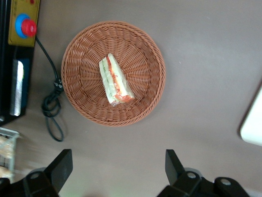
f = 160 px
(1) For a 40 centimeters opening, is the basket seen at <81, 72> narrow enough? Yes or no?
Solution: yes
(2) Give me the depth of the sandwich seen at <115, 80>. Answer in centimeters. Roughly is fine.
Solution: approx. 40 centimeters
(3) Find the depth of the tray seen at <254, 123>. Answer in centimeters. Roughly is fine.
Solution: approx. 51 centimeters
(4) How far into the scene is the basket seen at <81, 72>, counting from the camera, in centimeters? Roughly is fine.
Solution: approx. 48 centimeters
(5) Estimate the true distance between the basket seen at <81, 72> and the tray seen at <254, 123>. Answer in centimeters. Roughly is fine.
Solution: approx. 58 centimeters
